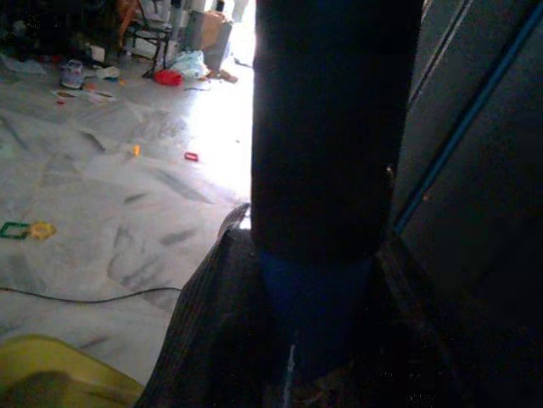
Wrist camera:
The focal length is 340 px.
Query: How far away does the spot at pixel (75,298) sit from the point where this was shot?
Result: about 93.1 cm
Query: What's the depth of the spot at pixel (131,299) in this frame?
Result: about 98.3 cm
Query: Farther one, the spot at pixel (341,299) or the spot at pixel (114,319)?
Result: the spot at pixel (114,319)
